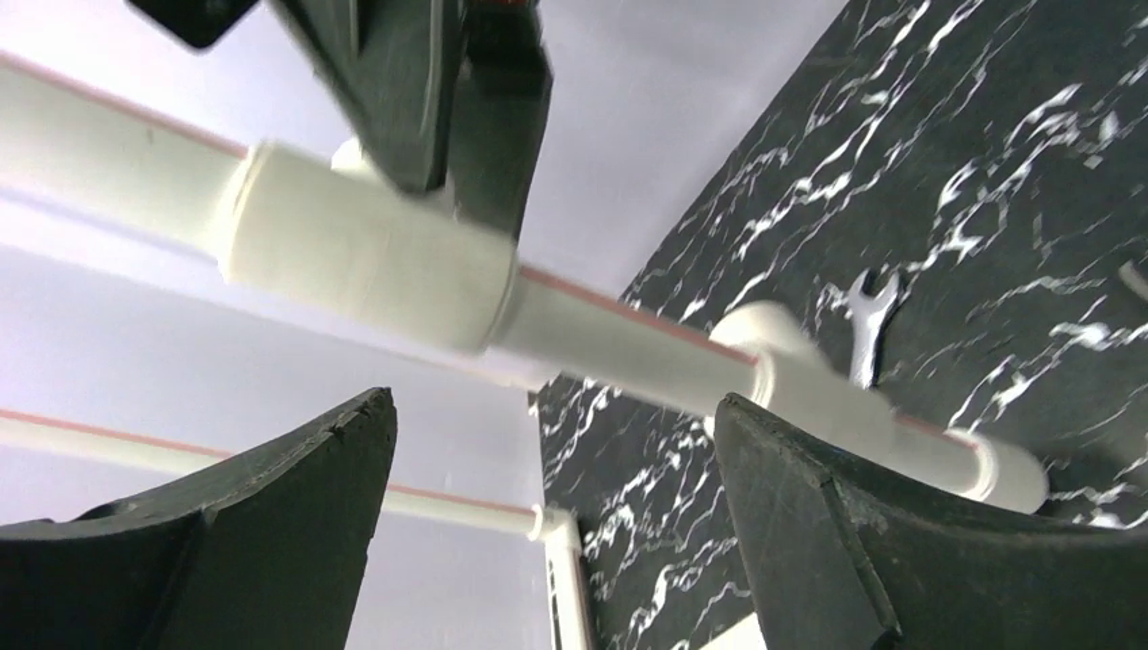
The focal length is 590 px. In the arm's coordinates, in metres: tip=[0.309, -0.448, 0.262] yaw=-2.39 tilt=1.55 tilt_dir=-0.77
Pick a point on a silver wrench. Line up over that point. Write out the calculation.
Silver wrench: at (871, 308)
Where the gripper would land: (1064, 541)
Error right in the image: about -0.038 m
Error up in the image: about 0.152 m
Image right, in the arm's axes = (cos(yaw), sin(yaw)) = (cos(-2.39), sin(-2.39)) = (-0.731, -0.683)
Image up, in the arm's axes = (-sin(yaw), cos(yaw)) = (0.683, -0.731)
Move = error right * image right + error up * image up = -0.038 * (-0.731, -0.683) + 0.152 * (0.683, -0.731) = (0.132, -0.085) m
New position = tip + move = (0.309, -0.448) + (0.132, -0.085) = (0.441, -0.533) m
Length of the move = sqrt(0.132^2 + (-0.085)^2) = 0.157 m
Lined up before the move (within 0.02 m)? 0.157 >= 0.02, so no
